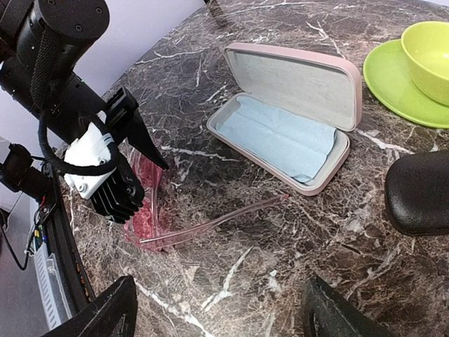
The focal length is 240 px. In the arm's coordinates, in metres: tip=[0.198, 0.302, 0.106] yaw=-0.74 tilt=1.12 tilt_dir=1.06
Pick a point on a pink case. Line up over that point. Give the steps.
Pink case: at (316, 86)
Going straight down, the gripper lands at: (273, 302)
Error right in the image ≈ 0.077 m
Error up in the image ≈ 0.168 m
Image right, in the arm's axes = (cos(yaw), sin(yaw)) = (cos(-0.74), sin(-0.74)) = (0.738, -0.674)
Image up, in the arm's axes = (-sin(yaw), cos(yaw)) = (0.674, 0.738)
Move = error right · image right + error up · image up = 0.077 · (0.738, -0.674) + 0.168 · (0.674, 0.738) = (0.170, 0.072) m
New position = tip + move = (0.198, 0.302) + (0.170, 0.072) = (0.368, 0.374) m
Length of the move = √(0.170² + 0.072²) = 0.185 m
Already lined up (within 0.02 m)? 0.185 ≥ 0.02, so no
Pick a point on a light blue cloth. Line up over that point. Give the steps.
Light blue cloth: at (295, 143)
Going straight down, the gripper lands at: (273, 302)
Error right in the image ≈ 0.042 m
Error up in the image ≈ 0.141 m
Image right, in the arm's axes = (cos(yaw), sin(yaw)) = (cos(-0.74), sin(-0.74)) = (0.738, -0.674)
Image up, in the arm's axes = (-sin(yaw), cos(yaw)) = (0.674, 0.738)
Move = error right · image right + error up · image up = 0.042 · (0.738, -0.674) + 0.141 · (0.674, 0.738) = (0.126, 0.076) m
New position = tip + move = (0.198, 0.302) + (0.126, 0.076) = (0.324, 0.378) m
Length of the move = √(0.126² + 0.076²) = 0.147 m
Already lined up (within 0.02 m)? 0.147 ≥ 0.02, so no
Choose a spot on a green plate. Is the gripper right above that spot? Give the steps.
Green plate: at (390, 83)
Going straight down, the gripper lands at: (273, 302)
Error right in the image ≈ 0.169 m
Error up in the image ≈ 0.184 m
Image right, in the arm's axes = (cos(yaw), sin(yaw)) = (cos(-0.74), sin(-0.74)) = (0.738, -0.674)
Image up, in the arm's axes = (-sin(yaw), cos(yaw)) = (0.674, 0.738)
Move = error right · image right + error up · image up = 0.169 · (0.738, -0.674) + 0.184 · (0.674, 0.738) = (0.249, 0.022) m
New position = tip + move = (0.198, 0.302) + (0.249, 0.022) = (0.447, 0.324) m
Length of the move = √(0.249² + 0.022²) = 0.250 m
Lined up (within 0.02 m)? 0.250 ≥ 0.02, so no
